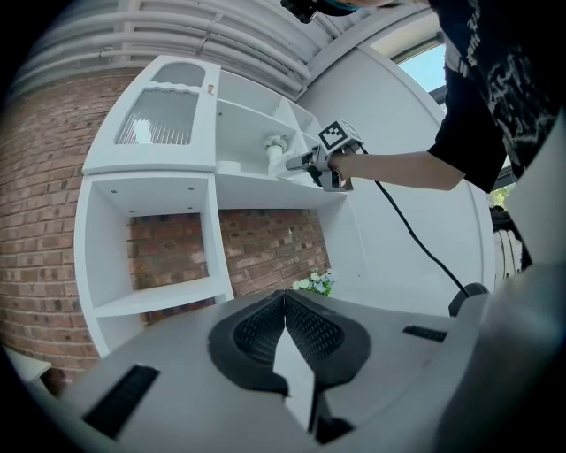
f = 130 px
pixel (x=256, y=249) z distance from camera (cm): 64
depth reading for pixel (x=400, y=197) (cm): 69
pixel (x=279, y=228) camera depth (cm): 75
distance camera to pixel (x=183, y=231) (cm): 45
